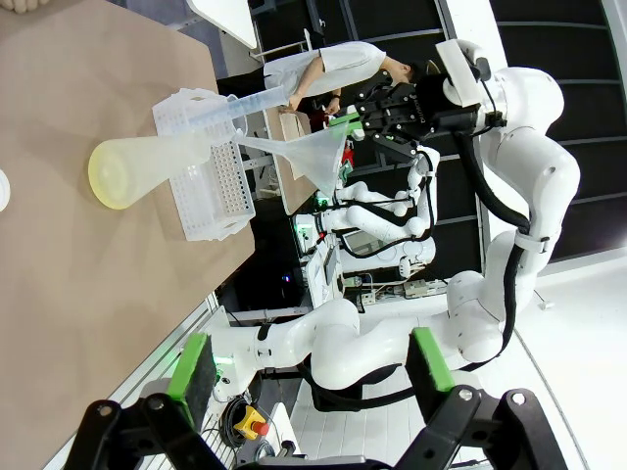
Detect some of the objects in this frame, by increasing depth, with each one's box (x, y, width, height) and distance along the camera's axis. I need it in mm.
1. white plastic basket: [153, 89, 102, 152]; 786 mm
2. red emergency stop button: [251, 421, 18, 15]; 888 mm

